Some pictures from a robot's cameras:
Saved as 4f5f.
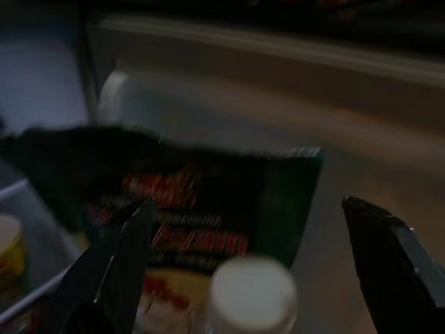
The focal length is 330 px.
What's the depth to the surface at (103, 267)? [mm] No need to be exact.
~70 mm.

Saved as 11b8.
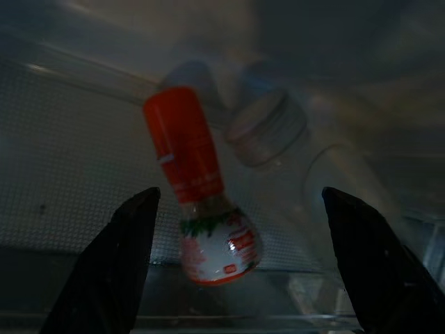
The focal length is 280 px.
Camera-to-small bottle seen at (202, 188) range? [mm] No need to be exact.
~134 mm.

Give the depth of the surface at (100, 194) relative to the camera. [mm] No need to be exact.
~155 mm.

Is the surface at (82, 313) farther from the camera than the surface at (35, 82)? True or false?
False.

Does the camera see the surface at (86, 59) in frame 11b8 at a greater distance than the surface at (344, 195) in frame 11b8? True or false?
True.

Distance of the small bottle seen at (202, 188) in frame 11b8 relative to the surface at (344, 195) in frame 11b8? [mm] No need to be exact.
~63 mm.

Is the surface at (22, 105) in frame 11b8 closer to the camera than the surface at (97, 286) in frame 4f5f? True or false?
False.

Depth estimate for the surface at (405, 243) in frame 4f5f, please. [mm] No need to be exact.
~74 mm.

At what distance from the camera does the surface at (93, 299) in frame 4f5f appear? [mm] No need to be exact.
~64 mm.

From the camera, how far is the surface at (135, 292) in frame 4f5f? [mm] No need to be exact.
~87 mm.

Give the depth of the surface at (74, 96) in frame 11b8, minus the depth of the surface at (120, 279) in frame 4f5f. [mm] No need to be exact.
76 mm.

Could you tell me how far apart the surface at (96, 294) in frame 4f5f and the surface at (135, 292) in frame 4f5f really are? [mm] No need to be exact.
~24 mm.

